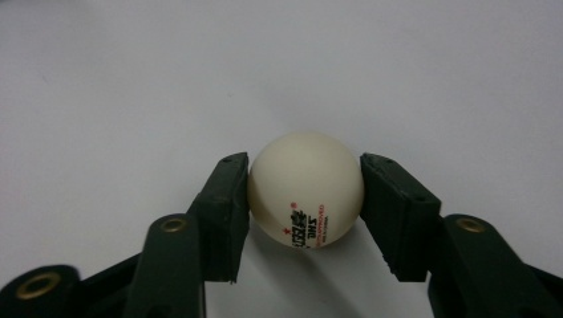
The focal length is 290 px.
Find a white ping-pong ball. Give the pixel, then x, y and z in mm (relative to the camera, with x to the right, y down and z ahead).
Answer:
(306, 190), at (7, 9, 78)

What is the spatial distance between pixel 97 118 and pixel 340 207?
116 millimetres

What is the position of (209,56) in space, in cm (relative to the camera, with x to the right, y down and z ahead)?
(-3.7, -5.2, 14.7)

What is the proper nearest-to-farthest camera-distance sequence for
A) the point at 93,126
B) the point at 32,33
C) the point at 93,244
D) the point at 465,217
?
the point at 465,217 < the point at 93,244 < the point at 93,126 < the point at 32,33

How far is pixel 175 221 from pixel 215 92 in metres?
0.084

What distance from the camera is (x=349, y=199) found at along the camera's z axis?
0.082 metres

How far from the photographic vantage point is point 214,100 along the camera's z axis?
13.6 cm

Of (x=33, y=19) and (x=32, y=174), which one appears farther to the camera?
(x=33, y=19)

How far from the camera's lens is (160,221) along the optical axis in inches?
2.70

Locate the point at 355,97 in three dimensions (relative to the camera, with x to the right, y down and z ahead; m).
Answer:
(0.036, -0.030, 0.139)

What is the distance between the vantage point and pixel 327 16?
0.531 feet

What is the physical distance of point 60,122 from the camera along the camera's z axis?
0.129 meters

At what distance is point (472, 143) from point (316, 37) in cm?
9.3

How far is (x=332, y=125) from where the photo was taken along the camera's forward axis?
0.132m

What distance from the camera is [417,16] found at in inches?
6.46

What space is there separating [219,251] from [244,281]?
0.124ft

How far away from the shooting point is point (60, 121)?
129mm

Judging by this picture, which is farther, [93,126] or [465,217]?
[93,126]
